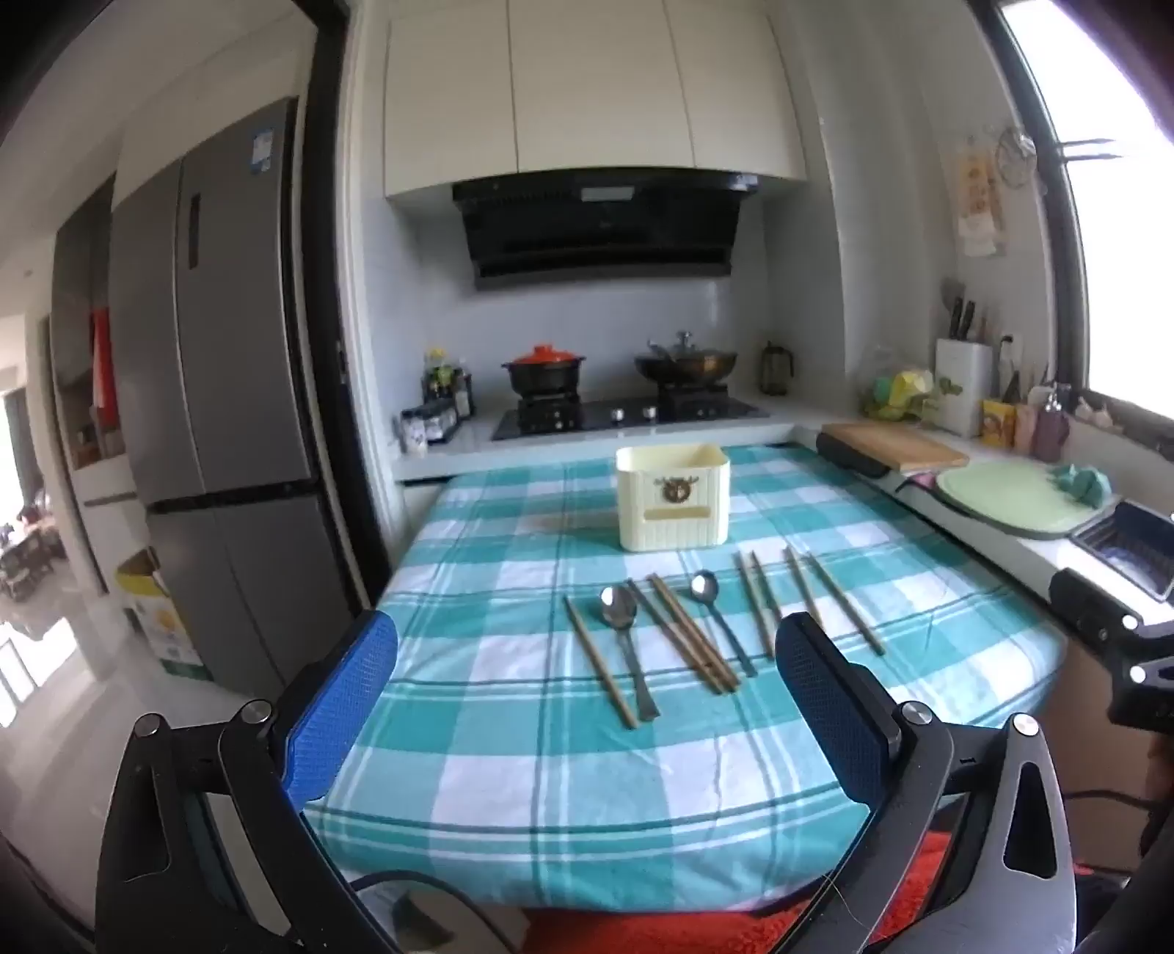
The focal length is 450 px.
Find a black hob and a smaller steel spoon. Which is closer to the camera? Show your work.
Black hob: at (560, 412), depth ≈ 131.2 cm
Smaller steel spoon: at (703, 584), depth ≈ 53.1 cm
Comparison: 53.1 < 131.2
Closer: smaller steel spoon
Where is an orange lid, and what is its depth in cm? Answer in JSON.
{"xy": [544, 352], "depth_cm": 128.1}
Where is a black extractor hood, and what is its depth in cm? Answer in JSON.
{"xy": [569, 223], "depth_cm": 124.8}
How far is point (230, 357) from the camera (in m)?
0.868
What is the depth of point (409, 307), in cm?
127.5
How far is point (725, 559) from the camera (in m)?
0.617
